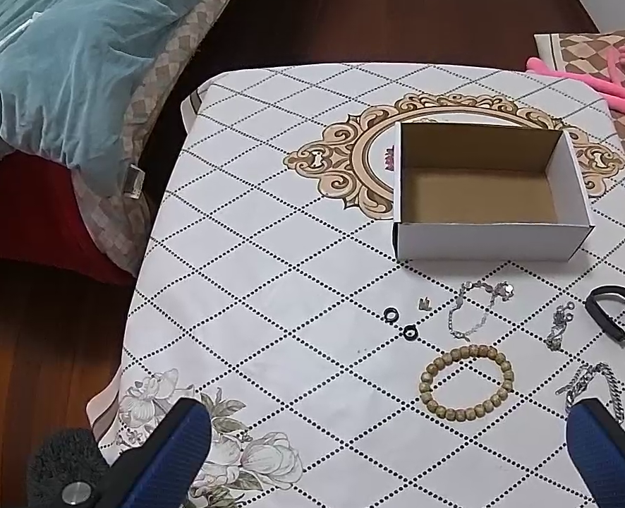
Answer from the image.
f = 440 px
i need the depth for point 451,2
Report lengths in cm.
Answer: Depth: 137.3 cm.
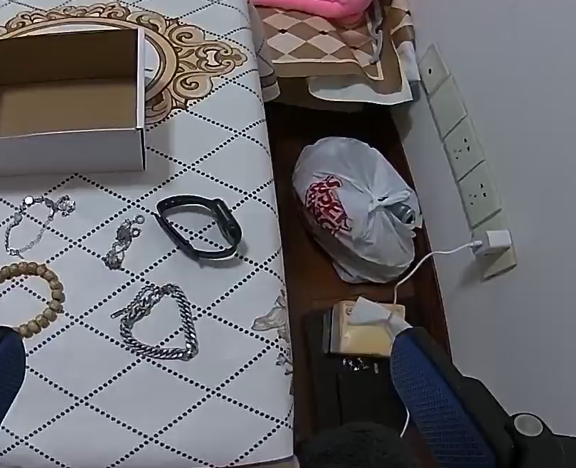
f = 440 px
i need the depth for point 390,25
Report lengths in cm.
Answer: Depth: 83.3 cm.
